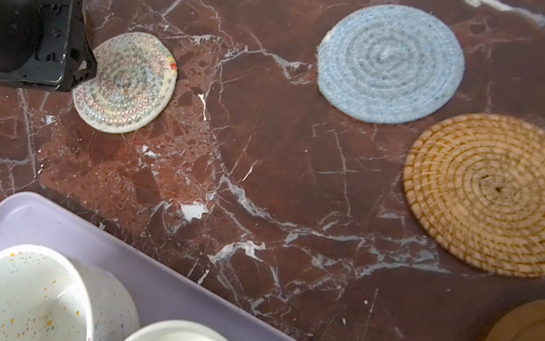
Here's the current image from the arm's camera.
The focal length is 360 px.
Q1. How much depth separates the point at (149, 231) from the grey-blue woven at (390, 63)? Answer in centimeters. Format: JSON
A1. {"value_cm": 5.2}

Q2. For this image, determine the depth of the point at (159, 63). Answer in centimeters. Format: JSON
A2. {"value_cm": 32.4}

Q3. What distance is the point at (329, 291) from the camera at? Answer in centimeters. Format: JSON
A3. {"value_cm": 26.6}

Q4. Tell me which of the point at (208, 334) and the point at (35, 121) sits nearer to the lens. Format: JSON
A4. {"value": "point at (208, 334)"}

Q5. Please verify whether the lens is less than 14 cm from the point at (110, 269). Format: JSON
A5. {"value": false}

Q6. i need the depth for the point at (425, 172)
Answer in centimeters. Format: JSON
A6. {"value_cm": 29.3}

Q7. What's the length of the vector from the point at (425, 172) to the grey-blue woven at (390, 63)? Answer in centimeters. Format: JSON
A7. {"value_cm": 9.0}

